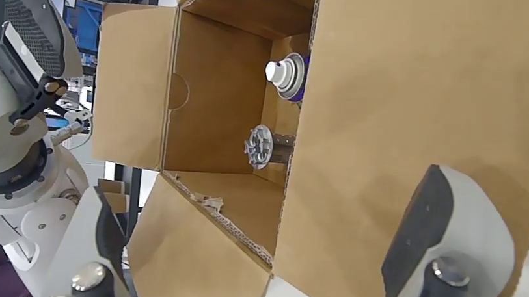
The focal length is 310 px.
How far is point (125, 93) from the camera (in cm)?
44.7
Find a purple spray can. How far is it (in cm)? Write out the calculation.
Pixel: (288, 74)
Edges: (281, 97), (290, 53)
Apparent size = sqrt((290 - 281)^2 + (97 - 53)^2) = 45 px
Real size ≈ 4.1 cm
Depth = focal length * real size / apparent size = 310 * 4.1 / 45 = 28.2 cm
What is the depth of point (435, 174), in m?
0.093
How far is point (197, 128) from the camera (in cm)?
45.7
